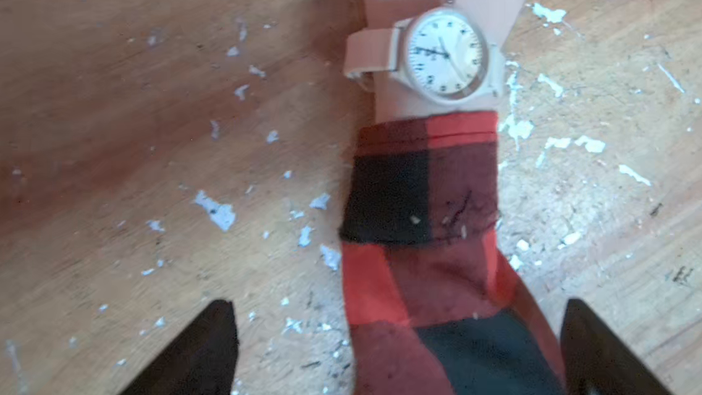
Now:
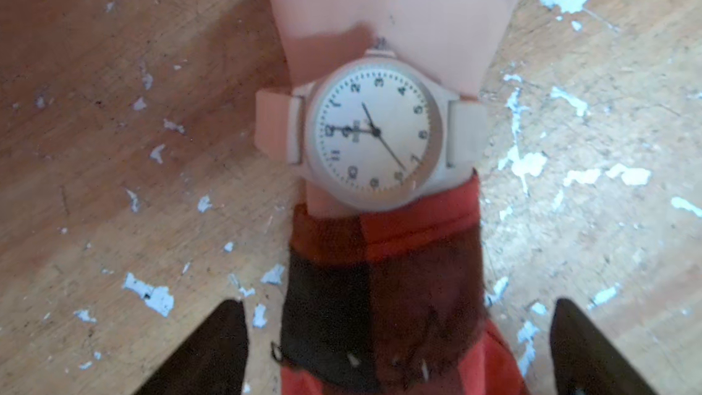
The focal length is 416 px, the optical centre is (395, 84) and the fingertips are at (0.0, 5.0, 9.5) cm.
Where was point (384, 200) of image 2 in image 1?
[449, 99]
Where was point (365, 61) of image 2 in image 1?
[443, 9]
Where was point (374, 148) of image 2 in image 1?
[445, 65]
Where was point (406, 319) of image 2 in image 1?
[453, 193]
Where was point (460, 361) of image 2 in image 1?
[484, 235]
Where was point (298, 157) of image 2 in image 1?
[396, 66]
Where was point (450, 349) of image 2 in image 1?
[480, 221]
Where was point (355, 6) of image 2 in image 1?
out of view
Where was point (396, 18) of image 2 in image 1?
out of view
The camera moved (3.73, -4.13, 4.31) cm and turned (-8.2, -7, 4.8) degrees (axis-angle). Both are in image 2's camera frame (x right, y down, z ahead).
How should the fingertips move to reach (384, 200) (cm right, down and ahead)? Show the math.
In image 1: (449, 99)
Lens distortion: small
Corrected for the turn = (449, 99) rotated by (8.2, 7, -4.8) degrees = (501, 32)
Parallax in y = 32 − 200 = -168 px
Pixels from centre = 32 − 84 = -52 px
Depth = (focal length × move down − pixels from centre × move ahead) ÷ parallax = (416 × (-4.13) − (-52) × 4.31) ÷ (-168) = (-1718.08 − (-224.12)) ÷ (-168) = -1493.96 ÷ (-168) = 8.9 cm
Right of the camera ≈ -0.2 cm
Down from the camera ≈ 2.3 cm
Offset = (right, down, depth) − fingertips = (-0.2, 2.3, 8.9) − (0.0, 5.0, 9.5) = (-0.2, -2.7, -0.6) cm
Between the fingers? no
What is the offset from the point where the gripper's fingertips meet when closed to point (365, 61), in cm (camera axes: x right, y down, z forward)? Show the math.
In image 1: (443, 9)
Lens distortion: small
Corrected for the turn = (443, 9) rotated by (8.2, 7, -4.8) degrees = (489, -63)
Parallax in x = 489 − 365 = 124 px
Pixels from centre = 489 − 395 = 94 px
Depth = (focal length × move right − pixels from centre × move ahead) ÷ parallax = (416 × 3.73 − 94 × 4.31) ÷ 124 = (1551.68 − 405.14) ÷ 124 = 1146.54 ÷ 124 = 9.2 cm
Right of the camera = (x − centre x) × depth ÷ focal length = (365 − 395) × 9.2 ÷ 416 = -0.7 cm
Down from the camera = (y − centre y) × depth ÷ focal length = (61 − 84) × 9.2 ÷ 416 = -0.5 cm
Offset = (right, down, depth) − fingertips = (-0.7, -0.5, 9.2) − (0.0, 5.0, 9.5) = (-0.7, -5.5, -0.3) cm
Between the fingers? no
